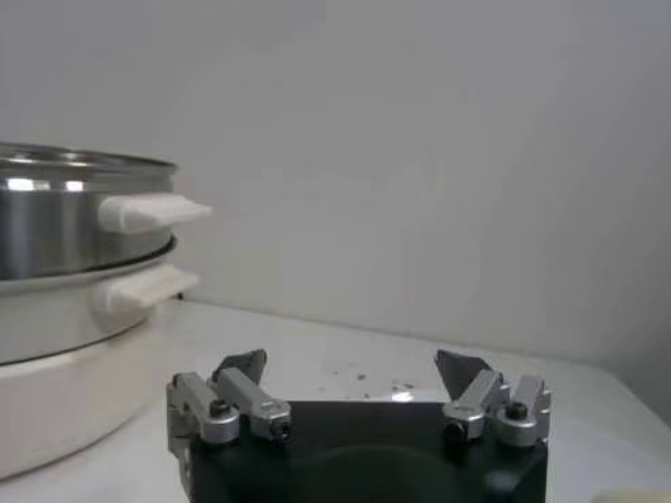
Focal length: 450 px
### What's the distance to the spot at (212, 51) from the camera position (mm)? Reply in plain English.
In this image, the depth of the spot at (212, 51) is roughly 629 mm.

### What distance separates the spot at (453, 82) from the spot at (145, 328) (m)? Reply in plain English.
In the real scene, the spot at (453, 82) and the spot at (145, 328) are separated by 0.461 m, point to point.

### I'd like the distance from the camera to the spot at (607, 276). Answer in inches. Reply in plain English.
The spot at (607, 276) lies at roughly 22.9 in from the camera.

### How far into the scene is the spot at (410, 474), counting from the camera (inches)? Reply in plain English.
Relative to the camera, the spot at (410, 474) sits at a depth of 5.0 in.

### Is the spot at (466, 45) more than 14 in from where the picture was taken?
yes

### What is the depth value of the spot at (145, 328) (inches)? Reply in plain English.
The camera is separated from the spot at (145, 328) by 15.1 in.

